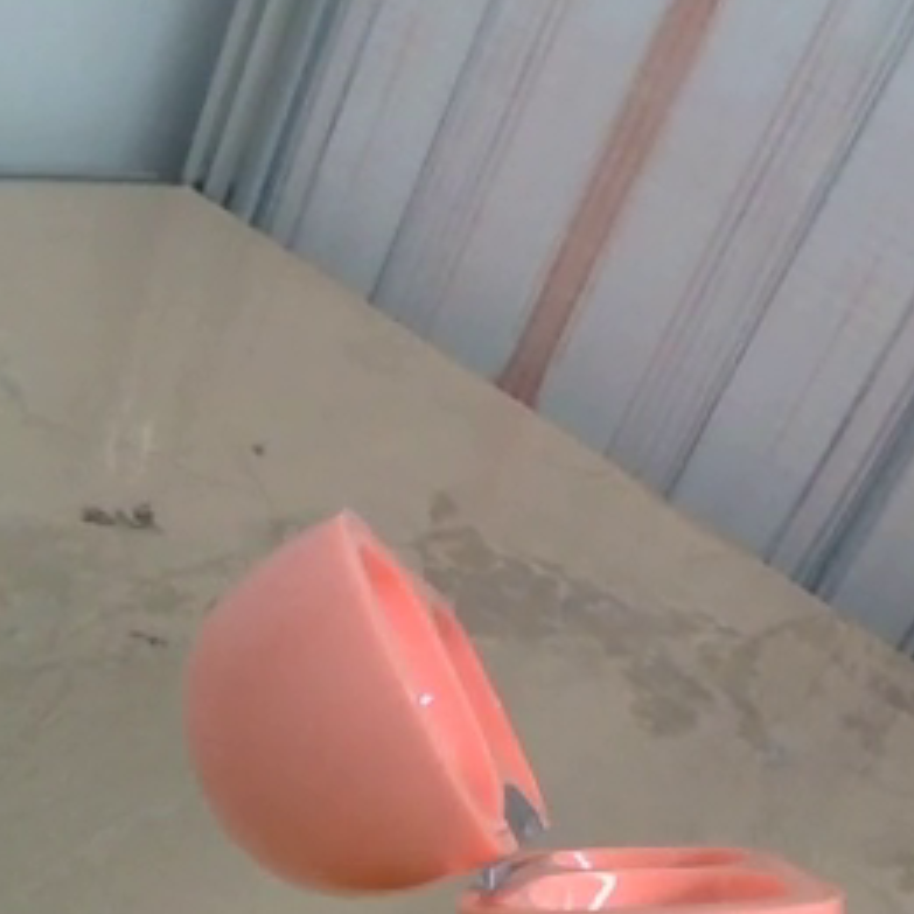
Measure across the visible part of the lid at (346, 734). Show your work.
True size ≈ 1.9 cm
Endpoints: (262, 566), (421, 885)
Apparent size = √((421 − 262)² + (885 − 566)²) = 356 px
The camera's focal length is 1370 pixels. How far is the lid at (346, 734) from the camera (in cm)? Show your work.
Depth = focal length × true size / apparent size = 1370 × 1.9 / 356 = 7.3 cm
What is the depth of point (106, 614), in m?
0.46
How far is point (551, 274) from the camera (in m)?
0.84
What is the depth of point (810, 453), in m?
0.80
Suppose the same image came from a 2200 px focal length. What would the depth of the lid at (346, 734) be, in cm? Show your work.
Depth = focal length × true size / apparent size = 2200 × 1.9 / 356 = 11.7 cm
